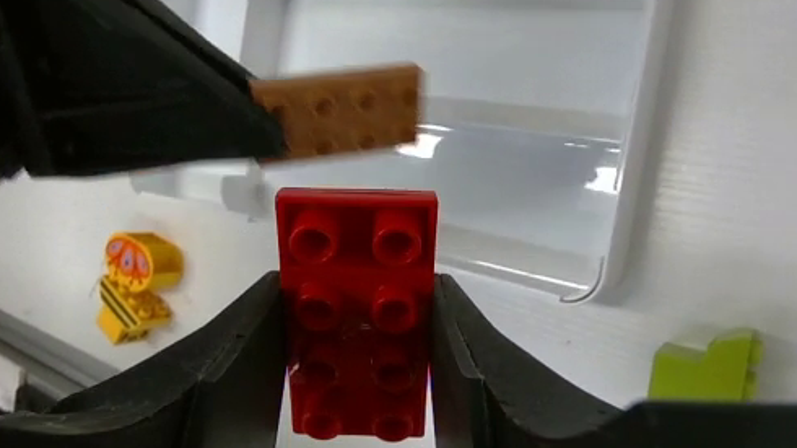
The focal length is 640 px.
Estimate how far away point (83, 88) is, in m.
0.215
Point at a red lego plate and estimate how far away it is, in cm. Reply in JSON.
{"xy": [357, 243], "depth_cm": 12.8}
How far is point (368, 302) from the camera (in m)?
0.131
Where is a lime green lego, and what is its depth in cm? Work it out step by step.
Location: (706, 365)
Endpoints: (653, 364), (760, 364)
Size in pixels = 760 - 653 = 107 px
Actual size ~ 4.7 cm
Distance from the camera = focal length * actual size / size in pixels = 640 * 4.7 / 107 = 28.1 cm
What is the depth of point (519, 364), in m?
0.091
